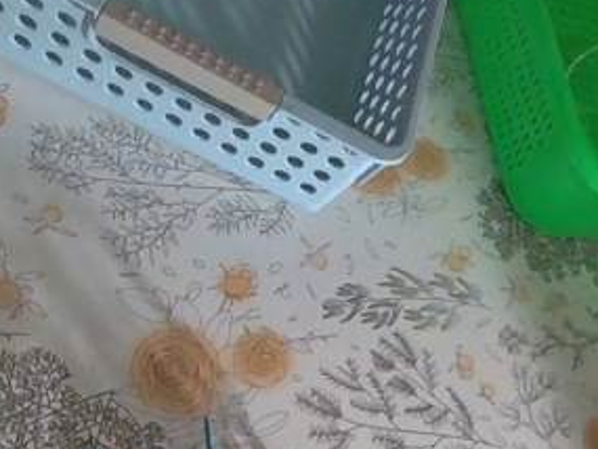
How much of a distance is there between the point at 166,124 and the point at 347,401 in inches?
6.30

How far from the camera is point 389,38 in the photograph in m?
0.469

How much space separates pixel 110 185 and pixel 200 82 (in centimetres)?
7.7

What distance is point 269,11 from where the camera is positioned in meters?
0.482

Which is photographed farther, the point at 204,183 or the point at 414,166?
the point at 414,166

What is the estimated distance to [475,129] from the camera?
1.721 feet

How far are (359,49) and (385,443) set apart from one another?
0.236 m

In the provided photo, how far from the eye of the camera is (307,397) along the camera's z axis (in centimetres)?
39.1

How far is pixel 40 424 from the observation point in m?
0.337

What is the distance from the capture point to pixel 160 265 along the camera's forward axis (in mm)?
389

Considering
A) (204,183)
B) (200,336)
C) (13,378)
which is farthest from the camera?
(204,183)

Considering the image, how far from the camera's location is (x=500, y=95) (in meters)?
0.501

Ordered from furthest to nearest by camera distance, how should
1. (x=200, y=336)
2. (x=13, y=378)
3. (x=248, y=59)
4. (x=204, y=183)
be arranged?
(x=248, y=59)
(x=204, y=183)
(x=200, y=336)
(x=13, y=378)

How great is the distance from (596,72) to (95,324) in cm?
42.7

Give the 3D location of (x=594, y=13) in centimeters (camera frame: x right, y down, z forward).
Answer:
(23.8, -17.0, 63.8)

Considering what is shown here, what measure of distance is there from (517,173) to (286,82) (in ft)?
0.488

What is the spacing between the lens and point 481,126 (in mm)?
527

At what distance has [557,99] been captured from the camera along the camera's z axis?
1.391 feet

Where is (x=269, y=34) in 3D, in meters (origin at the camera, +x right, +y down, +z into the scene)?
(-0.016, -0.109, 0.475)

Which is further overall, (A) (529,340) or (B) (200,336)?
(A) (529,340)

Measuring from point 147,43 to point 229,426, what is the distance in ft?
0.553

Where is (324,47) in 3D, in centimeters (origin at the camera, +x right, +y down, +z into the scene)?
(1.6, -10.5, 48.9)

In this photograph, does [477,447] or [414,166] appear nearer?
[477,447]
